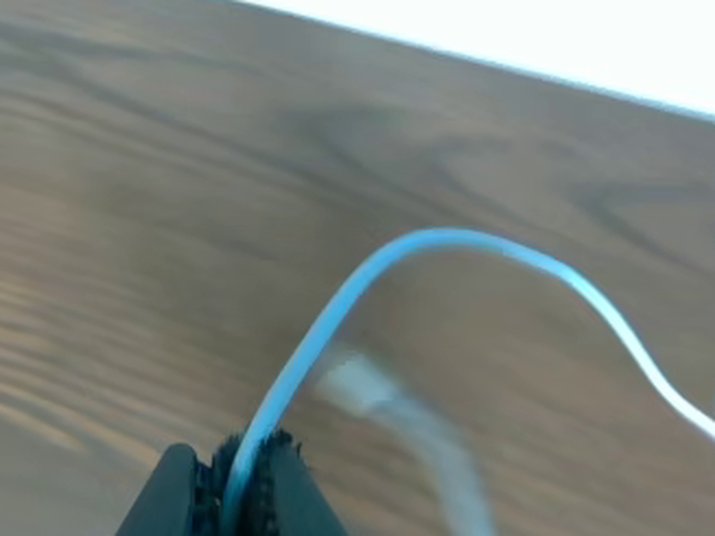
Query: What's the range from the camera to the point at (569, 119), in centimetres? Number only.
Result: 53.8
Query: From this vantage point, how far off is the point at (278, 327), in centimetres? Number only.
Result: 42.3
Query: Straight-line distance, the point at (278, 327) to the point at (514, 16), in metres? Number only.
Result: 0.273
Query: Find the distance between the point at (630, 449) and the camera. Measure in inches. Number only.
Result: 17.2
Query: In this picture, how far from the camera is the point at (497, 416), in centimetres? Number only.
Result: 42.9
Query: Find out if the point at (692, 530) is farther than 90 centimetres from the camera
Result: Nope.
